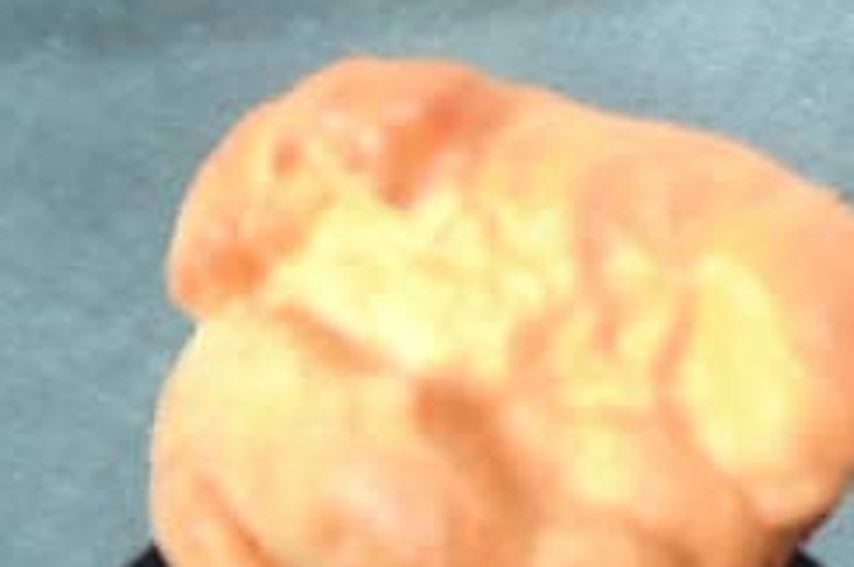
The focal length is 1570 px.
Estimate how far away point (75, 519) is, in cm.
32.7
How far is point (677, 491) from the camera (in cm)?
9.6
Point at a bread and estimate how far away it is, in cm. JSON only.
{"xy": [523, 411], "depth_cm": 9.7}
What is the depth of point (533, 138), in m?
0.107
